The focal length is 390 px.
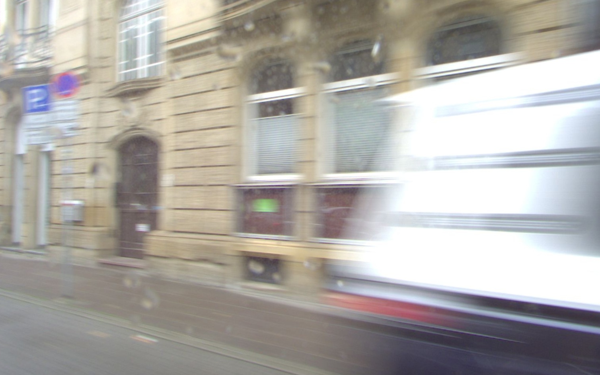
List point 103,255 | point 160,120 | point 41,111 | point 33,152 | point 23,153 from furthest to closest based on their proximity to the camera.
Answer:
point 23,153
point 33,152
point 103,255
point 160,120
point 41,111

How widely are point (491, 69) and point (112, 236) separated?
856cm

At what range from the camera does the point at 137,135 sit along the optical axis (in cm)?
803

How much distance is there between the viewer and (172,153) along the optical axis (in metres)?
7.04

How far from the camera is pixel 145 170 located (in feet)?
26.3

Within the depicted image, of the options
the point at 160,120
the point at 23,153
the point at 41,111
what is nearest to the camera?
the point at 41,111

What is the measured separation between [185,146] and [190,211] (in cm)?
111

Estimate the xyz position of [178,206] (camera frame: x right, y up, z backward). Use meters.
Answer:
(-2.20, -0.33, -6.94)

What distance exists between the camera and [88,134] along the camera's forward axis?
8.36 m

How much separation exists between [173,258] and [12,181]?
6612 millimetres

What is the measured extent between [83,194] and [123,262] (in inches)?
78.7

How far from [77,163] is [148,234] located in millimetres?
2396

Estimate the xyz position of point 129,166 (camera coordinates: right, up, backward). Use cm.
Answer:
(-383, 46, -859)

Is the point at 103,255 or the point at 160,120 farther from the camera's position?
the point at 103,255

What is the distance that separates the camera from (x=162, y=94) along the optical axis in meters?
7.46

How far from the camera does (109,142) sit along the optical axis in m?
8.26

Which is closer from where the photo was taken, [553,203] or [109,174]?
[553,203]

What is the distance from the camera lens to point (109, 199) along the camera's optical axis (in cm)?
823

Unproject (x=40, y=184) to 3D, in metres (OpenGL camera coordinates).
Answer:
(-6.63, 0.08, -9.70)

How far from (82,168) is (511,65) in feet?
29.9

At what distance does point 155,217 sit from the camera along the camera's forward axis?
7.79 meters

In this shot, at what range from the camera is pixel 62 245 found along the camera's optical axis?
856 centimetres

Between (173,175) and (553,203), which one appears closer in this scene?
(553,203)
